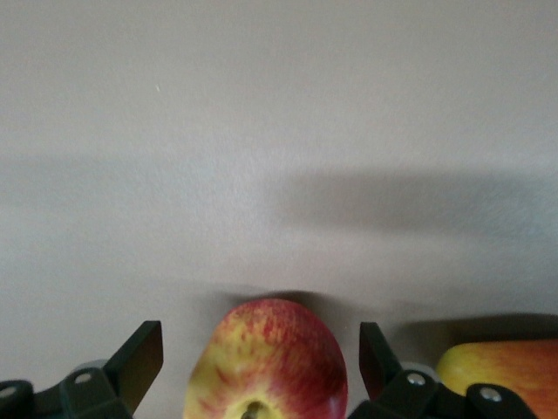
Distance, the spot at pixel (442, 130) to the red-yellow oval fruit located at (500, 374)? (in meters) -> 0.11 m
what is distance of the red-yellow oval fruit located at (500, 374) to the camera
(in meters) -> 0.13 m
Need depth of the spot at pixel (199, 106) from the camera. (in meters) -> 0.19 m
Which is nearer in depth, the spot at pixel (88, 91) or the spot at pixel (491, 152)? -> the spot at pixel (491, 152)
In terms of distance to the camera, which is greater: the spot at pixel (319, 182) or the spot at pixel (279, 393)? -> the spot at pixel (319, 182)
